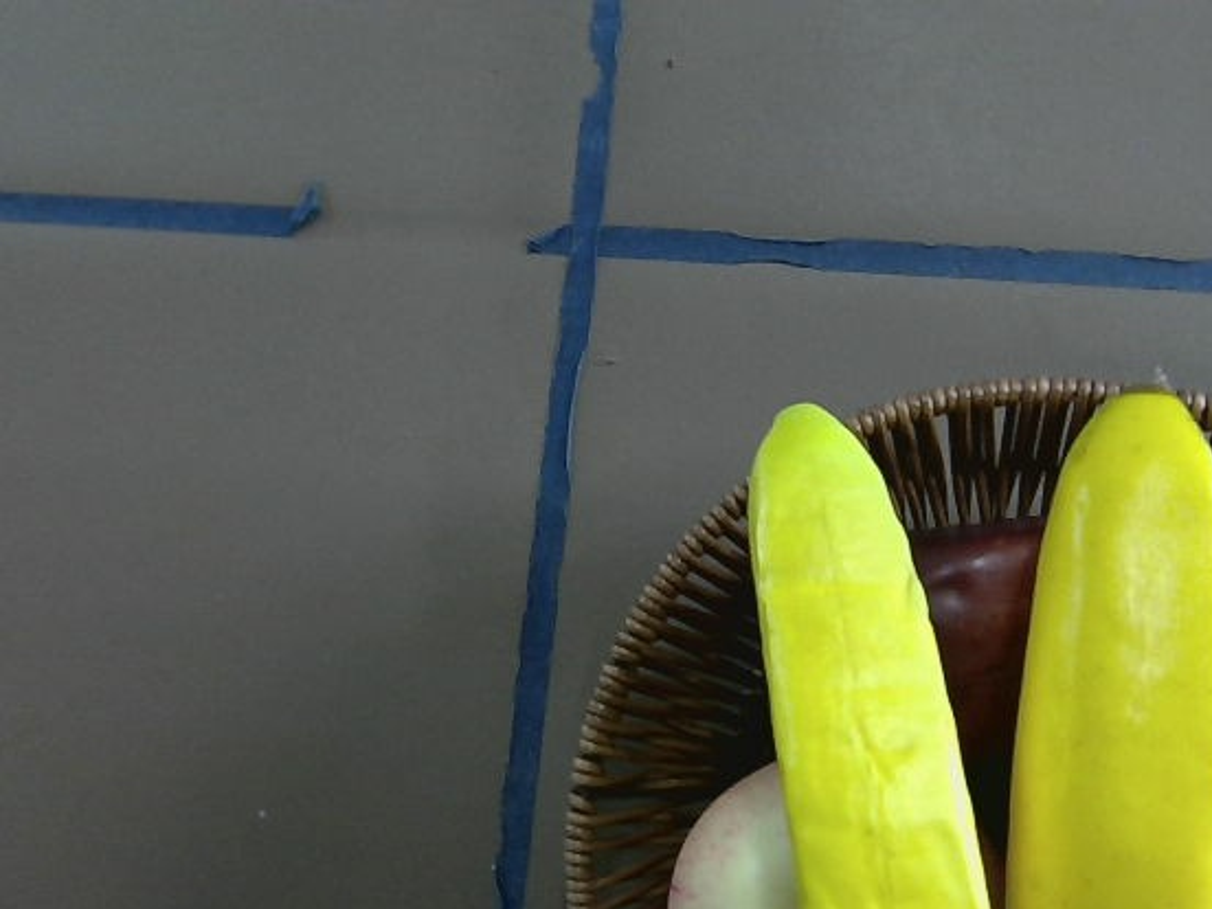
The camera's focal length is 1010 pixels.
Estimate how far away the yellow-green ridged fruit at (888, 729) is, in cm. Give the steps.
Real size ≈ 3.2 cm
Endpoints: (778, 748), (951, 719)
Apparent size = sqrt((951 - 778)^2 + (748 - 719)^2) = 175 px
Depth = focal length * real size / apparent size = 1010 * 3.2 / 175 = 18.5 cm
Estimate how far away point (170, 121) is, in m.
0.326
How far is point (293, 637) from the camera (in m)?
0.308
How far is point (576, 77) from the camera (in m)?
0.316
